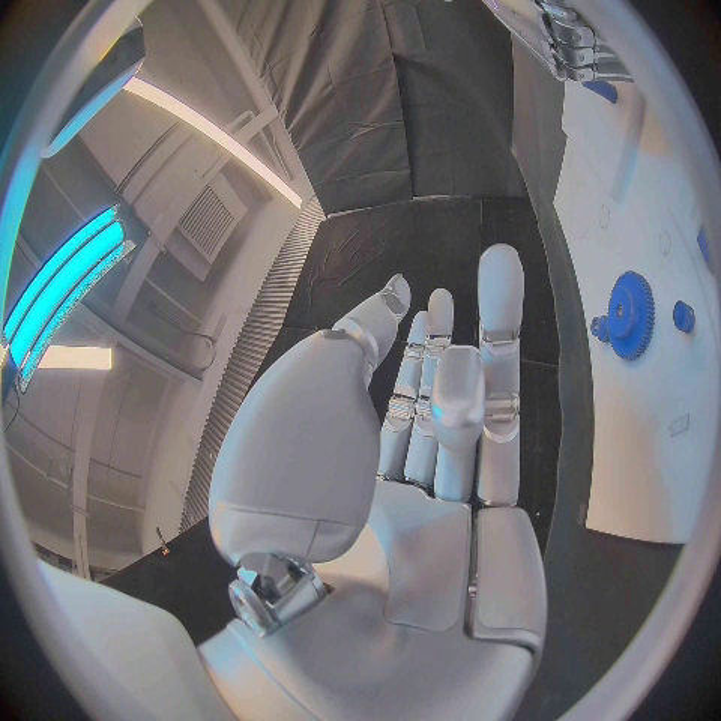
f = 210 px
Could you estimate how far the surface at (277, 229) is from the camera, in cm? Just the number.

171.4

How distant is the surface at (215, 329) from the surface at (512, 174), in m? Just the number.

2.156

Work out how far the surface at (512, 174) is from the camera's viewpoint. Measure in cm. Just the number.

74.2

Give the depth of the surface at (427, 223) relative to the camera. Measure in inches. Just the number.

37.2

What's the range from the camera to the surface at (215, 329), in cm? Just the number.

137.0

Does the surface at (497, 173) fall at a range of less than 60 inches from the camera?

yes

